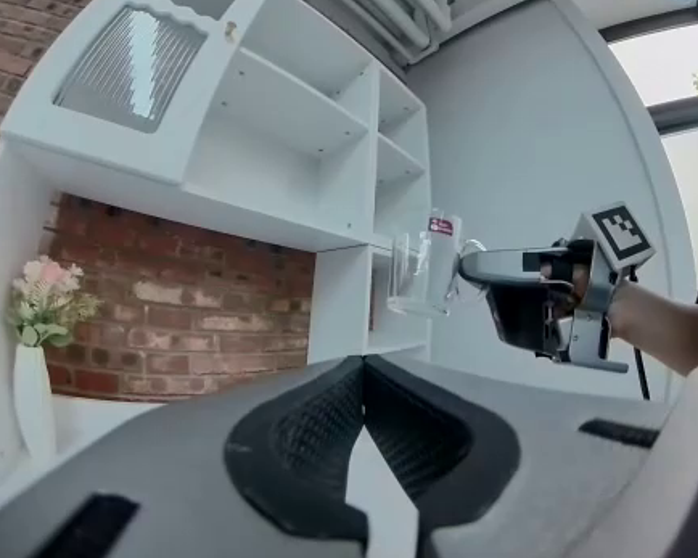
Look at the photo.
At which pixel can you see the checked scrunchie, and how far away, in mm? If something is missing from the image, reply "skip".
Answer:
skip
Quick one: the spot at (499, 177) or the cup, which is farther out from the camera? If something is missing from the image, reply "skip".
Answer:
The spot at (499, 177).
